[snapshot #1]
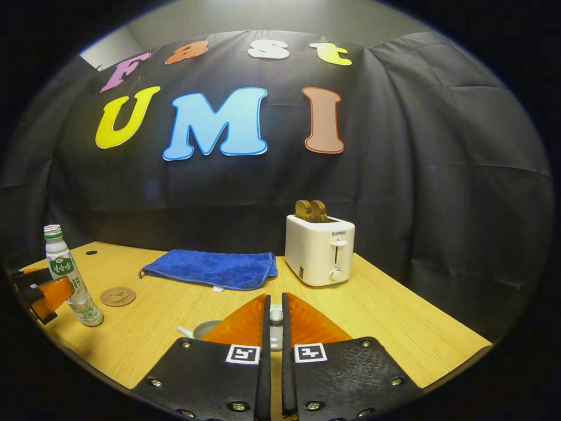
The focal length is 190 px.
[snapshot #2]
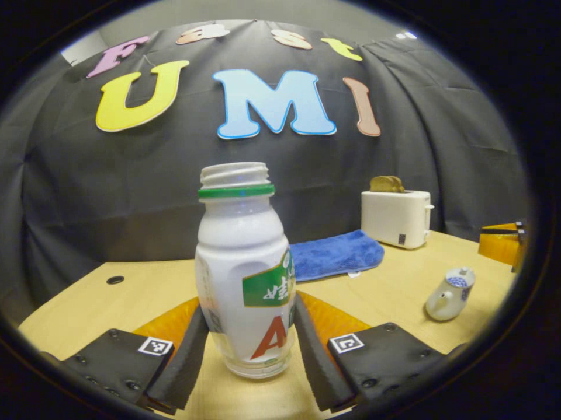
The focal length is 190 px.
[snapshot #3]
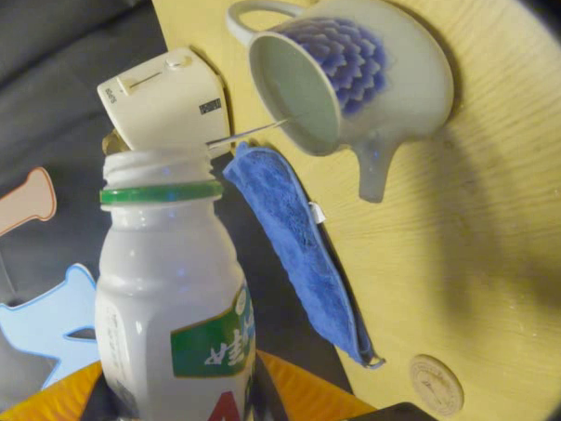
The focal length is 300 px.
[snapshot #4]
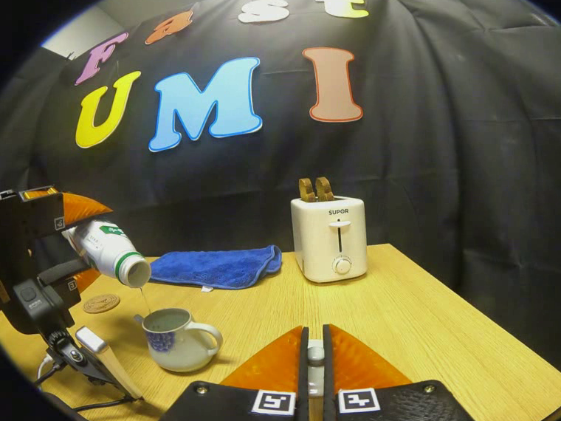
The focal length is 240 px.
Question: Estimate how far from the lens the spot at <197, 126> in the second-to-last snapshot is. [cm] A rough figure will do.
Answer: 43 cm.

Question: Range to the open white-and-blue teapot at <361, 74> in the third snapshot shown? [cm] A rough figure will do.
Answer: 9 cm.

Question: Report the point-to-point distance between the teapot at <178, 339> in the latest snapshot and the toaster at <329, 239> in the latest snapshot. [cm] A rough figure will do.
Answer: 31 cm.

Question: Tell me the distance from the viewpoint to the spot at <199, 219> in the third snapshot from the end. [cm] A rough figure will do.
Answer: 50 cm.

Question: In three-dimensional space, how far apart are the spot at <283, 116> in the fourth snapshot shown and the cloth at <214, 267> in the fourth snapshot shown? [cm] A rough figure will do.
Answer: 50 cm.

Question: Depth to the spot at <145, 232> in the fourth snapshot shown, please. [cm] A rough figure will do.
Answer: 70 cm.

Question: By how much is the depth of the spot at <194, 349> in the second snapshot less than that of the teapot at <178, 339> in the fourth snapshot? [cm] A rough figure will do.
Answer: 12 cm.

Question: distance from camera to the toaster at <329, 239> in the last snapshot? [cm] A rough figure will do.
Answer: 41 cm.

